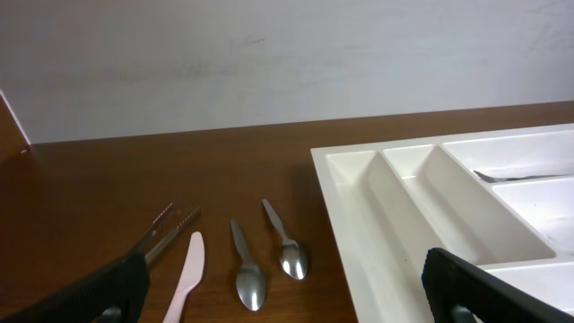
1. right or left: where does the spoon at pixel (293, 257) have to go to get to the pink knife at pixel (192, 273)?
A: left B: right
A
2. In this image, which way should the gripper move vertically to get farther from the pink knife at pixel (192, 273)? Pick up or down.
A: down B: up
B
